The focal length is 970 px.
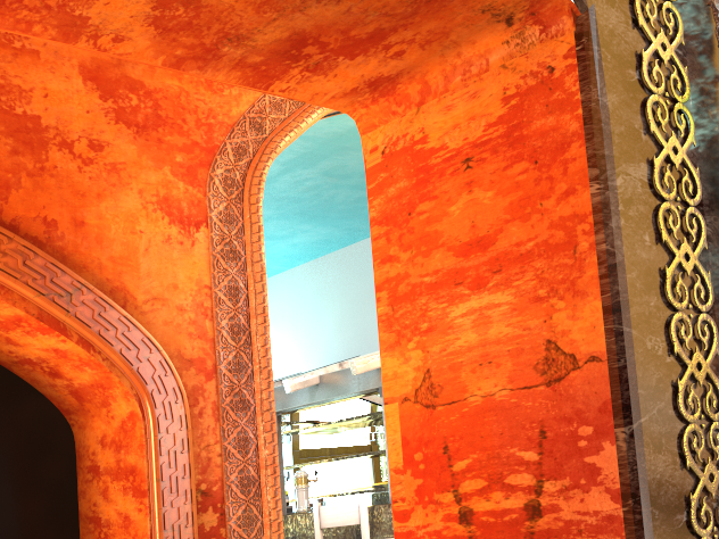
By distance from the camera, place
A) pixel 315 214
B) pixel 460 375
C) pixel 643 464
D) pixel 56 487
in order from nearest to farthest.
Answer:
1. pixel 643 464
2. pixel 460 375
3. pixel 56 487
4. pixel 315 214

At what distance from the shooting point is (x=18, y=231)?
5.17 meters

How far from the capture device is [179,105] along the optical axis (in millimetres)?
5788

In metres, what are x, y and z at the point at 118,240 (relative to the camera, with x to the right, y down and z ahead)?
(-1.16, -0.13, 5.42)

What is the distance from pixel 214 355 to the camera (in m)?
5.55

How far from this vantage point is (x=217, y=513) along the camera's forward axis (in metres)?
5.35

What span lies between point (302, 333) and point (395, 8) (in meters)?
10.6

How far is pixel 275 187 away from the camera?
1023 centimetres

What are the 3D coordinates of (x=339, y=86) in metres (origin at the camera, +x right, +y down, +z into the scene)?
(-0.07, -0.61, 3.50)

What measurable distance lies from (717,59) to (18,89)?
11.3 feet

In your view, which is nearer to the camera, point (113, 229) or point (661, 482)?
point (661, 482)

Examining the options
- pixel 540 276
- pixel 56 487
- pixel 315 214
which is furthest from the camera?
pixel 315 214

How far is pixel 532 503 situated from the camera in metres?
2.86

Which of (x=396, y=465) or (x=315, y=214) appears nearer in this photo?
(x=396, y=465)

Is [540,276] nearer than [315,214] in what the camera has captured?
Yes

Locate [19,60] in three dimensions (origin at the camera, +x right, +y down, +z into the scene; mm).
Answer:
(-1558, -967, 5371)

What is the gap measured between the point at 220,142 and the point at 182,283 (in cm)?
85

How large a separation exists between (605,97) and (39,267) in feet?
10.4

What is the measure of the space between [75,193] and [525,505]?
325cm

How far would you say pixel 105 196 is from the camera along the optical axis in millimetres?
5436

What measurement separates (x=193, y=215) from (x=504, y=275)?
294 centimetres

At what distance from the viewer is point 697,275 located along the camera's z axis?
289 centimetres

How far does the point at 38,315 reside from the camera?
202 inches
